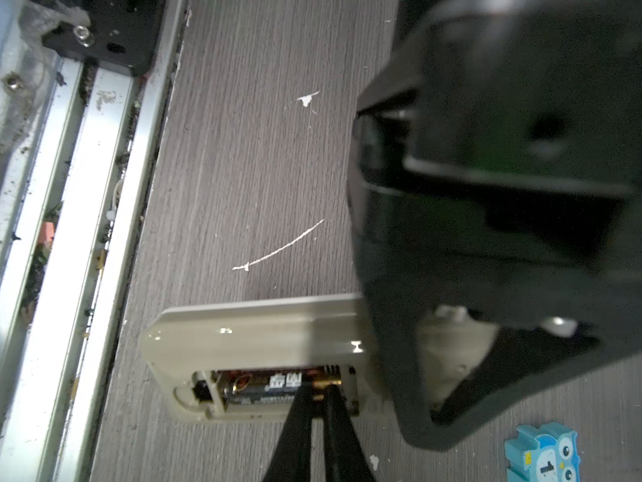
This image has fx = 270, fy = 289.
What distance separates point <152, 123> from the camera?
A: 8 inches
B: 3 inches
C: 12 inches
D: 5 inches
-> A
dist the remote control @ <259, 333> to the batteries @ <263, 386> in inches? Round it.
-> 1 inch.
Looking at this photo, is point <508, 370> farther from the camera than the batteries @ <263, 386>?
A: Yes
B: No
-> B
Is point <206, 158> nearer the camera than the remote control @ <259, 333>, or is it the reverse?
A: the remote control @ <259, 333>
B: point <206, 158>
-> A
how far is point <147, 16> from point <508, 370> in real life
A: 18 inches
B: 11 inches
-> B
Is point <284, 462> nearer the camera than point <5, 360>, or is it the reverse?
A: point <284, 462>
B: point <5, 360>
-> A
